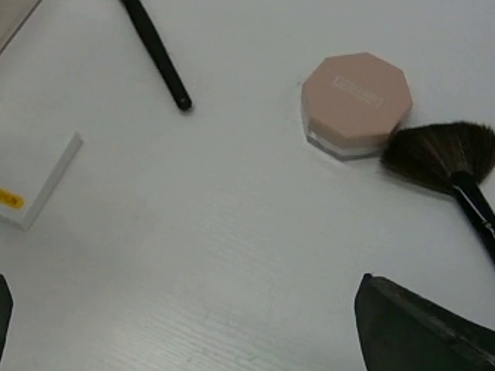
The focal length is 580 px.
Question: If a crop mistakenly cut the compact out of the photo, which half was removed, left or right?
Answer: right

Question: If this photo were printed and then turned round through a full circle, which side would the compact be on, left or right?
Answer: right

